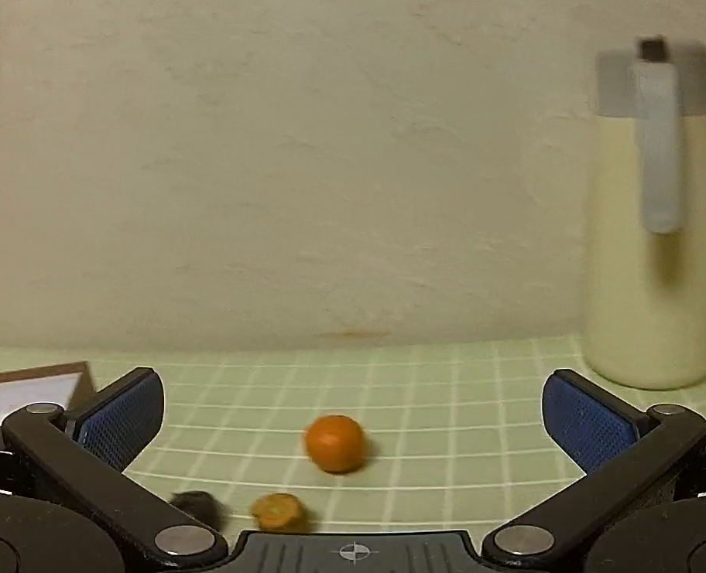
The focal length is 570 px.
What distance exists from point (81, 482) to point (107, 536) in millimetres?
16

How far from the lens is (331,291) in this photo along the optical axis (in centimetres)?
58.8

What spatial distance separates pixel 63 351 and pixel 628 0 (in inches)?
28.25

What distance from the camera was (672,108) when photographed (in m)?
0.32

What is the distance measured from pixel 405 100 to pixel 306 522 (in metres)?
0.37

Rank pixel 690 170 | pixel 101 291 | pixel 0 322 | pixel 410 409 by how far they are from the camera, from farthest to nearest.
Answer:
pixel 0 322 → pixel 101 291 → pixel 410 409 → pixel 690 170

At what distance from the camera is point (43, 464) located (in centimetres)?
7.4

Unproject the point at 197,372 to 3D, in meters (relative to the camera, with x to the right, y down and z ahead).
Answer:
(-0.154, 0.087, 0.561)

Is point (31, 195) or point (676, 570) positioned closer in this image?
point (676, 570)

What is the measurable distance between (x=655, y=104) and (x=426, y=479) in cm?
28.9

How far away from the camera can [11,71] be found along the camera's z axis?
0.56 metres

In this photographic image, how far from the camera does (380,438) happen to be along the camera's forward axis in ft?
1.41

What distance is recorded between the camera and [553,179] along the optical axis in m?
0.51

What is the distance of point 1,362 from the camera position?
620mm

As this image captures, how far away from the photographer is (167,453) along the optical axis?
43.6cm

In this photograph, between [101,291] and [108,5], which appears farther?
[101,291]

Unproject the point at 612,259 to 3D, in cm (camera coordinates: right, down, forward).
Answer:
(19.7, -1.8, 41.0)

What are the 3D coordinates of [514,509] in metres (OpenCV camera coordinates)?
(0.100, 0.141, 0.333)

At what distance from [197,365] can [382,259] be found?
8.49 inches

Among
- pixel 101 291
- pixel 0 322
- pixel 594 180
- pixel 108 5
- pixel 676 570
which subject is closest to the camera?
pixel 676 570

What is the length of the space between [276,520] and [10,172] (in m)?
0.54

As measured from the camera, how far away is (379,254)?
566mm
